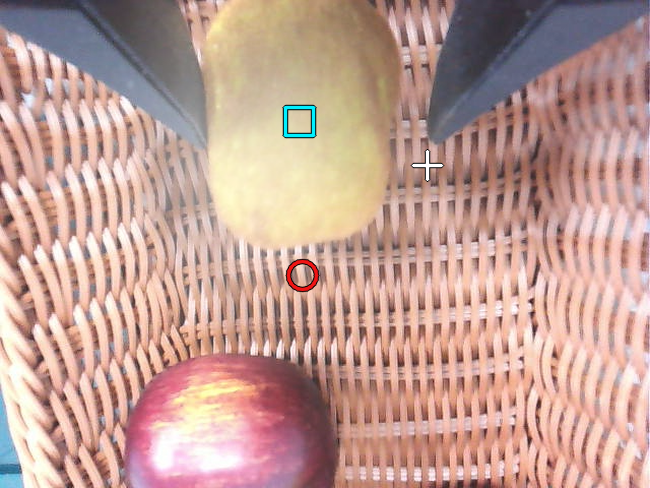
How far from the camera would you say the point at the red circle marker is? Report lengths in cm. ~17.0 centimetres
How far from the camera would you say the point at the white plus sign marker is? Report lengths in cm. ~15.7 centimetres
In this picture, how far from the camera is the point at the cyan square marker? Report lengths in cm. ~10.9 centimetres
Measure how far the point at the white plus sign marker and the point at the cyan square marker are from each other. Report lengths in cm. ~6.4 centimetres
